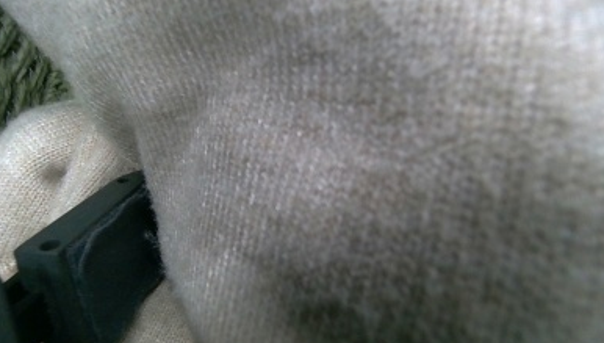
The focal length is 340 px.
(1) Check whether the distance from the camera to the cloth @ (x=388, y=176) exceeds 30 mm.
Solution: Yes
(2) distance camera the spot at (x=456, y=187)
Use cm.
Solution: 5.1 cm
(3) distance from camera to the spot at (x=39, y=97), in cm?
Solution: 15.0 cm
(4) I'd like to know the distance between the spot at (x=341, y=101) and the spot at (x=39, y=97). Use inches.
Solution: 6.0 in
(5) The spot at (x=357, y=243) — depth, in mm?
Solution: 55 mm
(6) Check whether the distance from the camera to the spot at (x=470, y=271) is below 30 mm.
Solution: No
